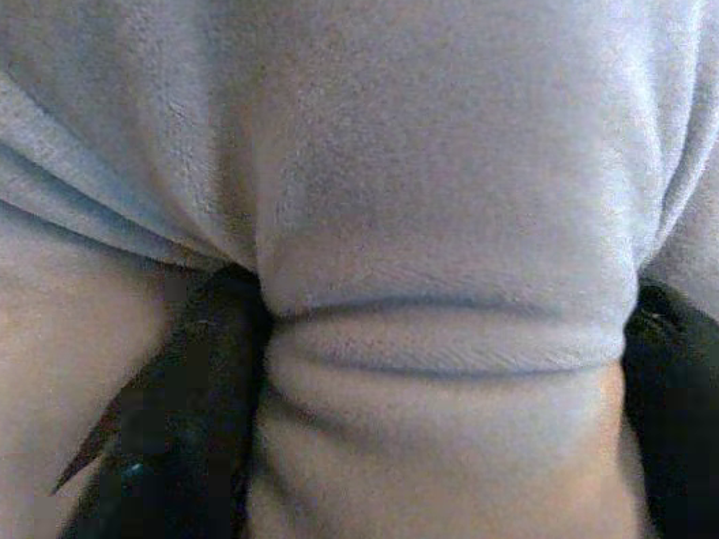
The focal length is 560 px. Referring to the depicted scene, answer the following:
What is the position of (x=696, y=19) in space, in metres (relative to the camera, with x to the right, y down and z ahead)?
(0.043, -0.032, 0.068)

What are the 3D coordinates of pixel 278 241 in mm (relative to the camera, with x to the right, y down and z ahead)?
(-10, -3, 68)

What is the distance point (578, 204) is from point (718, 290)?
4.5 cm

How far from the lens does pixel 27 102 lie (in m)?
0.068

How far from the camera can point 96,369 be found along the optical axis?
0.095 metres

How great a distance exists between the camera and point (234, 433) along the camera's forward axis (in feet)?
0.239

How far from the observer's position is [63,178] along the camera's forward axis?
2.95 inches

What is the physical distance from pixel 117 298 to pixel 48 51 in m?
0.046

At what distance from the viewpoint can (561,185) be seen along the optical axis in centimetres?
6.0

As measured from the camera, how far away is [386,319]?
0.210 ft

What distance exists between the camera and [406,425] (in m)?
0.063

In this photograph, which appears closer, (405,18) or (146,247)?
(405,18)

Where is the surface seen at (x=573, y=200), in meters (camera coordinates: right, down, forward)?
(0.024, -0.008, 0.061)

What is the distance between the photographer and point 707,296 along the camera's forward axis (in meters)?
0.089

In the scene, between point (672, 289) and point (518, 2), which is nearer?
point (518, 2)

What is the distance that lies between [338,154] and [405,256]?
13 mm

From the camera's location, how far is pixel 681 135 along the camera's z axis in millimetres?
72

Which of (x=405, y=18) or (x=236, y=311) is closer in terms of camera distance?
(x=405, y=18)

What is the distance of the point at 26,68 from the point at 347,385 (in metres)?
0.052
